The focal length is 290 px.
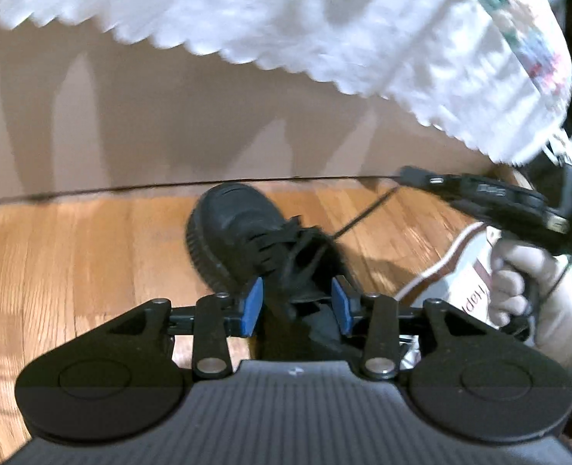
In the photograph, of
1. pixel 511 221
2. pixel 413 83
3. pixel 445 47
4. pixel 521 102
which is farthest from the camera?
pixel 521 102

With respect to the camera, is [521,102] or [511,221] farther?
[521,102]

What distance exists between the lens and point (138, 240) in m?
0.302

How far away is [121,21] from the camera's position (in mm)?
149

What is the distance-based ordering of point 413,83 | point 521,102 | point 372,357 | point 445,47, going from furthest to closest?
point 521,102, point 413,83, point 445,47, point 372,357

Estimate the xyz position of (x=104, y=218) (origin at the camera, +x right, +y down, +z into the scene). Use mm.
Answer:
(-221, -13, 298)

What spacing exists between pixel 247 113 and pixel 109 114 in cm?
16.2

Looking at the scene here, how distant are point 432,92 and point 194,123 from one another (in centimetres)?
32.5

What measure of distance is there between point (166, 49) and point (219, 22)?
0.061 m

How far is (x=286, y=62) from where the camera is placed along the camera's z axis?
0.257 metres

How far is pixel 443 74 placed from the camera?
1.022 ft

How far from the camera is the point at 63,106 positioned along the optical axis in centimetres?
20.5

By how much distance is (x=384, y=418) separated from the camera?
0.043 metres

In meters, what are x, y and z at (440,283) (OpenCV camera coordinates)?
(0.258, 0.089, 0.426)

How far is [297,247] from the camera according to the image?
0.750ft

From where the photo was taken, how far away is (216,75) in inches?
10.29

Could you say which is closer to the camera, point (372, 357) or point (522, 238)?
point (372, 357)

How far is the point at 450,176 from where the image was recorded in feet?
0.740

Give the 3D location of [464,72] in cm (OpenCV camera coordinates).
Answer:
(27.9, -24.5, 33.0)

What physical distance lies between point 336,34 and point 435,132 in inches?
13.60

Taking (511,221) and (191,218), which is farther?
(191,218)

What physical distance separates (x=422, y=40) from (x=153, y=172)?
392 mm

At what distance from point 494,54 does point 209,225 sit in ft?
1.642
